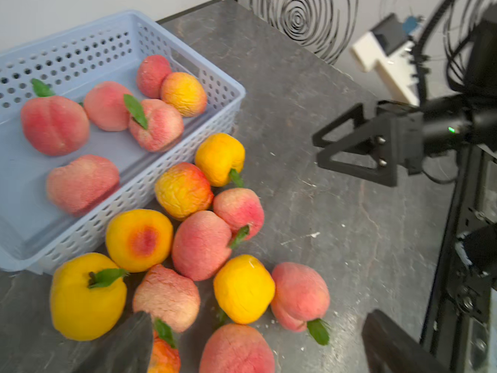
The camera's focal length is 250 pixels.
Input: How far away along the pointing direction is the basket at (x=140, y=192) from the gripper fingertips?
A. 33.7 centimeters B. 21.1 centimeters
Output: B
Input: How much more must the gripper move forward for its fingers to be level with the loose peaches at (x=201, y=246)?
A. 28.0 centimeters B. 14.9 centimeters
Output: B
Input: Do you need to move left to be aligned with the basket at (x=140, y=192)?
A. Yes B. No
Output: A
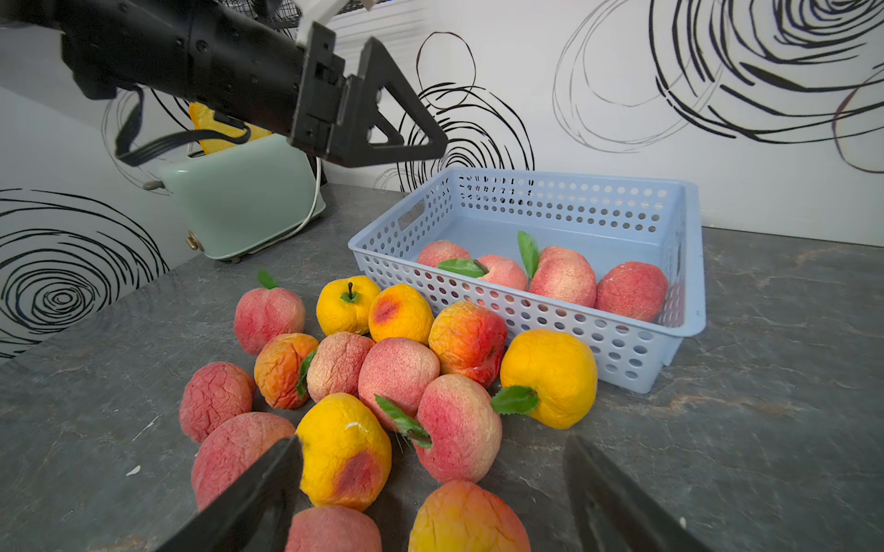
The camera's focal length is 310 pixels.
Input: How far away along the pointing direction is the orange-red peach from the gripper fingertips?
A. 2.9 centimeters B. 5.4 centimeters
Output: A
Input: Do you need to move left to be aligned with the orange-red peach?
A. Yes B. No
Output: B
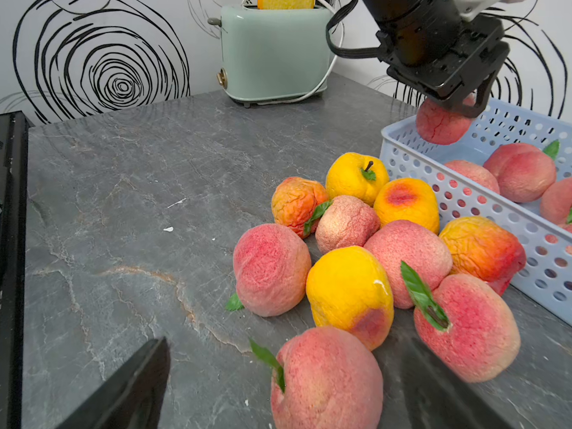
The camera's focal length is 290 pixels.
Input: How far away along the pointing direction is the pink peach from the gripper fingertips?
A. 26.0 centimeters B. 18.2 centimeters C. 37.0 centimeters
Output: A
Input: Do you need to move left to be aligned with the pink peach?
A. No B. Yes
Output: A
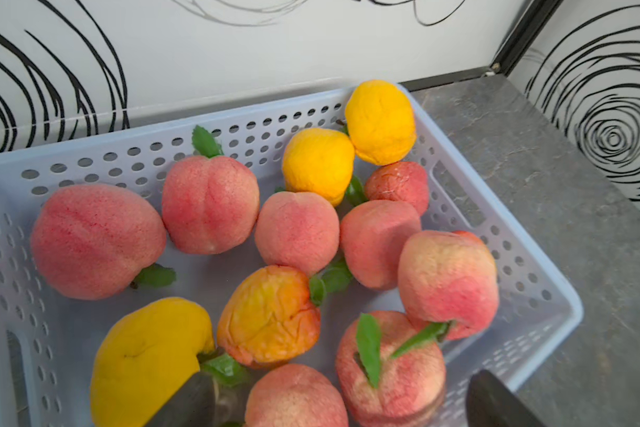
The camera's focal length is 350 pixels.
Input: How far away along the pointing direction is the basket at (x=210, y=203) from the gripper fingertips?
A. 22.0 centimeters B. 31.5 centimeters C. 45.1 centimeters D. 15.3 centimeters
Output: D
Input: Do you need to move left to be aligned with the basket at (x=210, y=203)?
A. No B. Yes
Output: B
